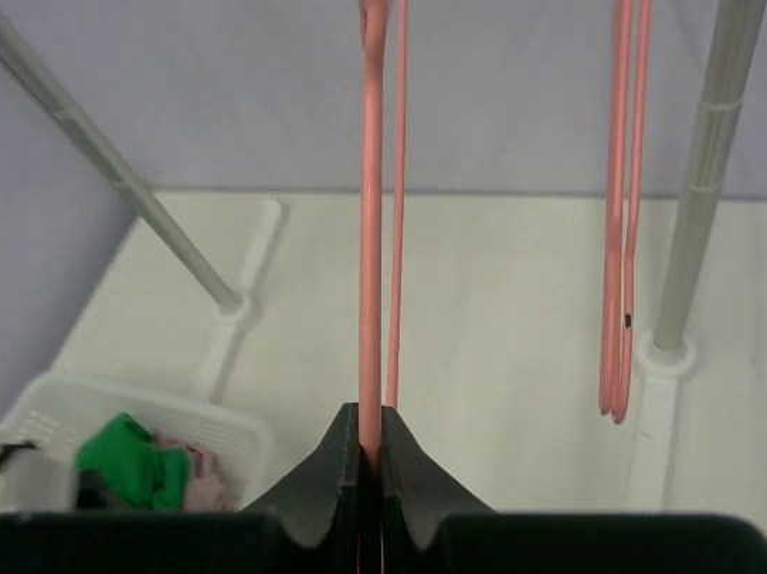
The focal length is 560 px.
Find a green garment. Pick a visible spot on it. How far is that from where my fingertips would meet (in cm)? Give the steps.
Where the fingertips would meet: at (369, 418), depth ≈ 14.9 cm
Green garment: at (148, 475), depth ≈ 55.2 cm
Ahead = object depth − fingertip depth = 55.2 − 14.9 = 40.3 cm
Right of the fingertips ≈ -22.5 cm
Down from the fingertips ≈ 11.0 cm
Straight-line distance = √(ahead² + right² + down²) = √(40.3² + (-22.5)² + 11.0²) = 47.4 cm
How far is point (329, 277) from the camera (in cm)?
74.3
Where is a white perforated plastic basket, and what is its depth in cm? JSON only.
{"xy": [63, 410], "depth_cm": 66.8}
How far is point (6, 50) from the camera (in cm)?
41.5
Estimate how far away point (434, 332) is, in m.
0.656
